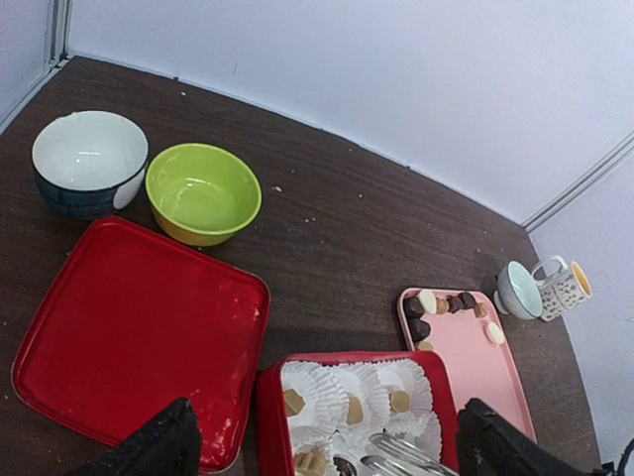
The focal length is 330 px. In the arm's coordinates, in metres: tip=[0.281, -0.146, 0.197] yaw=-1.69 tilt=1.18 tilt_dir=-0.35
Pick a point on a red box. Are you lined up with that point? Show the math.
Red box: pixel (271, 426)
Spot straight below the gripper: (213, 448)
Offset right in the picture: about 0.036 m
Offset up in the picture: about 0.020 m
Picture right, in the arm's axes = (cos(yaw), sin(yaw)) = (cos(-1.69), sin(-1.69)) = (-0.119, -0.993)
Picture up, in the arm's axes = (-sin(yaw), cos(yaw)) = (0.993, -0.119)
Move = offset right * picture right + offset up * picture up = 0.036 * (-0.119, -0.993) + 0.020 * (0.993, -0.119) = (0.016, -0.038) m
Target = tip + move = (0.281, -0.146) + (0.016, -0.038) = (0.297, -0.184) m
Distance to move = sqrt(0.016^2 + (-0.038)^2) = 0.041 m
Lined up (within 0.02 m)? 0.041 >= 0.02, so no
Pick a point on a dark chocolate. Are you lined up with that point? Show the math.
Dark chocolate: pixel (419, 327)
Spot straight below the gripper: (213, 448)
Offset right in the picture: about 0.215 m
Offset up in the picture: about 0.154 m
Picture right, in the arm's axes = (cos(yaw), sin(yaw)) = (cos(-1.69), sin(-1.69)) = (-0.119, -0.993)
Picture up, in the arm's axes = (-sin(yaw), cos(yaw)) = (0.993, -0.119)
Move = offset right * picture right + offset up * picture up = 0.215 * (-0.119, -0.993) + 0.154 * (0.993, -0.119) = (0.127, -0.232) m
Target = tip + move = (0.281, -0.146) + (0.127, -0.232) = (0.408, -0.378) m
Distance to move = sqrt(0.127^2 + (-0.232)^2) = 0.264 m
Lined up (within 0.02 m)? 0.264 >= 0.02, so no
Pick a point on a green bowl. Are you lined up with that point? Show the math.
Green bowl: pixel (203, 192)
Spot straight below the gripper: (213, 448)
Offset right in the picture: about -0.062 m
Offset up in the picture: about 0.243 m
Picture right, in the arm's axes = (cos(yaw), sin(yaw)) = (cos(-1.69), sin(-1.69)) = (-0.119, -0.993)
Picture up, in the arm's axes = (-sin(yaw), cos(yaw)) = (0.993, -0.119)
Move = offset right * picture right + offset up * picture up = -0.062 * (-0.119, -0.993) + 0.243 * (0.993, -0.119) = (0.249, 0.033) m
Target = tip + move = (0.281, -0.146) + (0.249, 0.033) = (0.530, -0.113) m
Distance to move = sqrt(0.249^2 + 0.033^2) = 0.251 m
Lined up (within 0.02 m)? 0.251 >= 0.02, so no
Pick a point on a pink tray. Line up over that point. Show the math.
Pink tray: pixel (480, 367)
Spot straight below the gripper: (213, 448)
Offset right in the picture: about 0.352 m
Offset up in the picture: about 0.124 m
Picture right, in the arm's axes = (cos(yaw), sin(yaw)) = (cos(-1.69), sin(-1.69)) = (-0.119, -0.993)
Picture up, in the arm's axes = (-sin(yaw), cos(yaw)) = (0.993, -0.119)
Move = offset right * picture right + offset up * picture up = 0.352 * (-0.119, -0.993) + 0.124 * (0.993, -0.119) = (0.081, -0.364) m
Target = tip + move = (0.281, -0.146) + (0.081, -0.364) = (0.362, -0.510) m
Distance to move = sqrt(0.081^2 + (-0.364)^2) = 0.373 m
Lined up already (within 0.02 m)? 0.373 >= 0.02, so no
